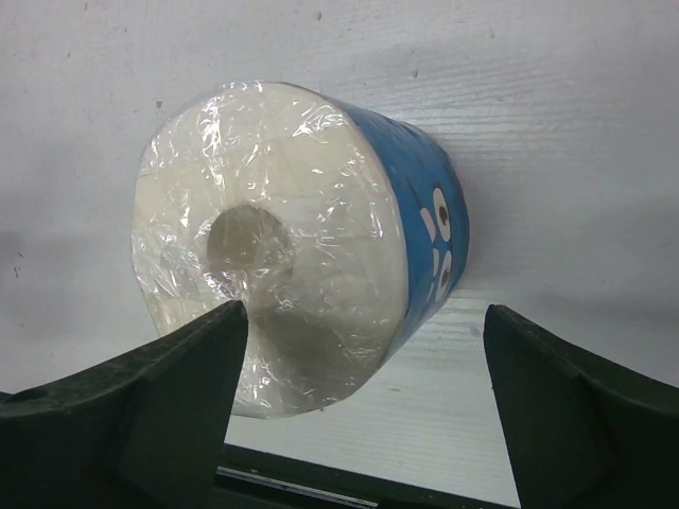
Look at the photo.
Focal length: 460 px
In terms of distance from the camera, does pixel (246, 473) exceed pixel (149, 162)? Answer: yes
How far does pixel (143, 174) lie from the point of view of this shot? Answer: The z-distance from the camera to pixel (143, 174) is 16.3 centimeters.
I need the actual distance from pixel (189, 204) to pixel (149, 162), not the on-screen one. Answer: The straight-line distance between pixel (189, 204) and pixel (149, 162) is 2.3 centimeters.
How much farther into the scene does pixel (460, 124) lie than pixel (542, 413)? Answer: In this image, pixel (460, 124) is behind pixel (542, 413) by roughly 12.0 centimeters.
what is distance of pixel (189, 204) to the camera Answer: Measured from the camera, pixel (189, 204) is 15.4 centimeters away.
